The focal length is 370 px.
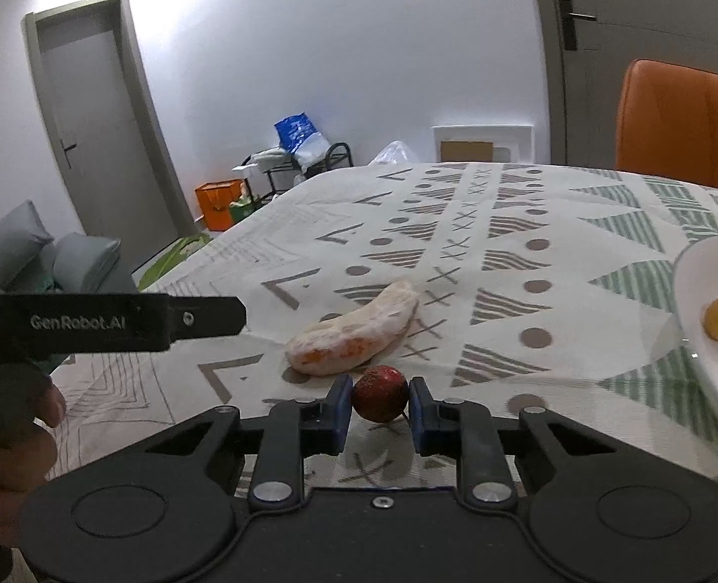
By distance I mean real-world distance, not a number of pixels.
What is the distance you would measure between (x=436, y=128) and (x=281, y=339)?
5.115 ft

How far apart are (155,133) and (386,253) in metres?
2.555

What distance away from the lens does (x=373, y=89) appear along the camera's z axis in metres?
1.591

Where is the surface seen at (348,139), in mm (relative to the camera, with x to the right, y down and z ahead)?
(-59, -773, 1806)

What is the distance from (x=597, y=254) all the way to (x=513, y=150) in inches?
56.17

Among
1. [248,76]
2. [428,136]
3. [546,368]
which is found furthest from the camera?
[248,76]

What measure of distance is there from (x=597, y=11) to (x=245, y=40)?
1752 millimetres

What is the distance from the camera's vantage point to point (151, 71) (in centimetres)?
196.5

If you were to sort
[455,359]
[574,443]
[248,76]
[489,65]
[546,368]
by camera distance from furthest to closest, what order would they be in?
[248,76] > [489,65] > [455,359] > [546,368] > [574,443]

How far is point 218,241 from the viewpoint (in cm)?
40.4

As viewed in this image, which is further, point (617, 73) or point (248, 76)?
point (248, 76)

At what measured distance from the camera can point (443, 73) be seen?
1.399 meters

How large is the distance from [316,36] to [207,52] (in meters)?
0.801

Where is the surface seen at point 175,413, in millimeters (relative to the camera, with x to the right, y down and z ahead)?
(-110, 71, 195)

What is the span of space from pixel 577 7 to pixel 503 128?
65.5 cm

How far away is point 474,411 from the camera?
3.54 inches

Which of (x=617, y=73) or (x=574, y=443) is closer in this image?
(x=574, y=443)

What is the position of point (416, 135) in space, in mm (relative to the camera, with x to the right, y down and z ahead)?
(261, -728, 1632)

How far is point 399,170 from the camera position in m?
0.474

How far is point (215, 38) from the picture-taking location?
1729 mm

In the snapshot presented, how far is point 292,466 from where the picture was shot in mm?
65

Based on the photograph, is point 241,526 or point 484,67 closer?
point 241,526

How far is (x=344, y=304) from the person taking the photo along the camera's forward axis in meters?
0.249
